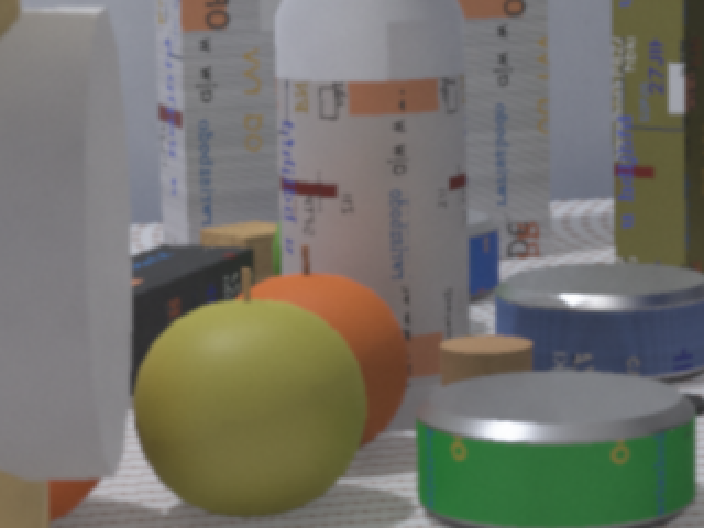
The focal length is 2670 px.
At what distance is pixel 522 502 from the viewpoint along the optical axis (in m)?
0.775

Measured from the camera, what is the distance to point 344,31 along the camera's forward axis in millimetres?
906

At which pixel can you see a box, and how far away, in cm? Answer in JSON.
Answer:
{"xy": [698, 78], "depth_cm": 121.2}

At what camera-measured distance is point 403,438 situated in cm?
91.7

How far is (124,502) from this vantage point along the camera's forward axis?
84.0cm

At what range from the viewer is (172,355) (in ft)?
2.615

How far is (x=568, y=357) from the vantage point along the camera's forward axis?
0.985 m

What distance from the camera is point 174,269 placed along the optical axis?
105.3 cm
